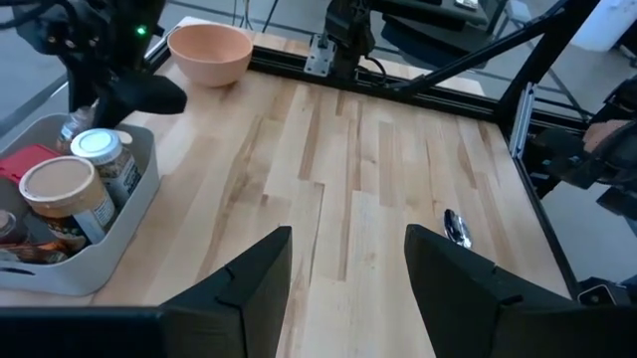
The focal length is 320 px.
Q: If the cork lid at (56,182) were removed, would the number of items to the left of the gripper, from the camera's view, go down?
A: Yes
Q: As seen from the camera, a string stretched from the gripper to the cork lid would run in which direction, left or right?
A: Left
